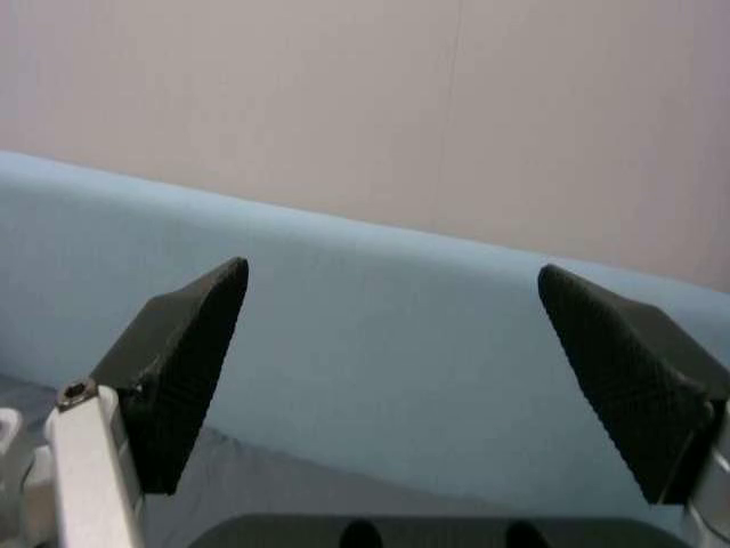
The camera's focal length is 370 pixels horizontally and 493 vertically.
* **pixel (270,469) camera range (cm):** 44
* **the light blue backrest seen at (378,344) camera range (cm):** 40
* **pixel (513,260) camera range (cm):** 39
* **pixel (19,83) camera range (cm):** 52
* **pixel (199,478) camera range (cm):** 44
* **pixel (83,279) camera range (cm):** 44
